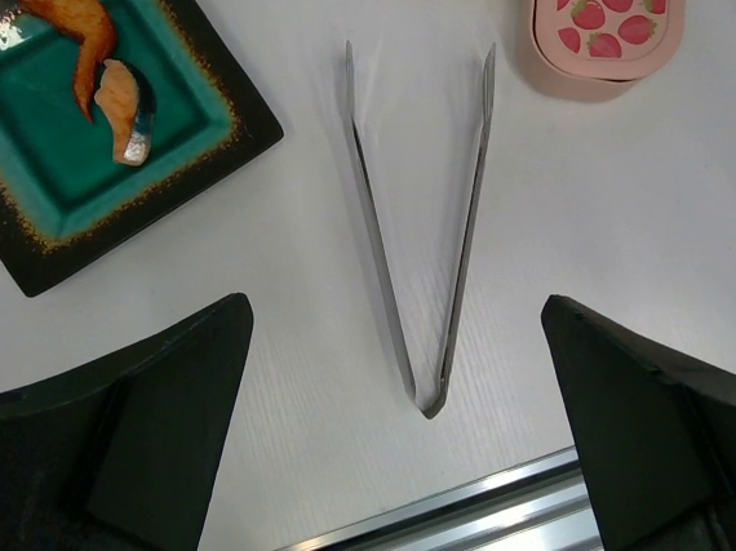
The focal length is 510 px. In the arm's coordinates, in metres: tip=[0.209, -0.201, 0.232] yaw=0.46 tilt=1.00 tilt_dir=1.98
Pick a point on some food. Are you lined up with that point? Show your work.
Food: at (125, 100)
Spot straight below the gripper: (377, 312)
Offset right in the picture: about -0.181 m
Offset up in the picture: about 0.146 m
Picture right, in the arm's axes = (cos(yaw), sin(yaw)) = (cos(0.46), sin(0.46)) = (0.896, 0.444)
Picture up, in the arm's axes = (-sin(yaw), cos(yaw)) = (-0.444, 0.896)
Move = offset right * picture right + offset up * picture up = -0.181 * (0.896, 0.444) + 0.146 * (-0.444, 0.896) = (-0.227, 0.050) m
Goal = tip + move = (0.209, -0.201) + (-0.227, 0.050) = (-0.018, -0.151) m
Distance to move = sqrt((-0.227)^2 + 0.050^2) = 0.232 m
Lined up (within 0.02 m)? 0.232 >= 0.02, so no
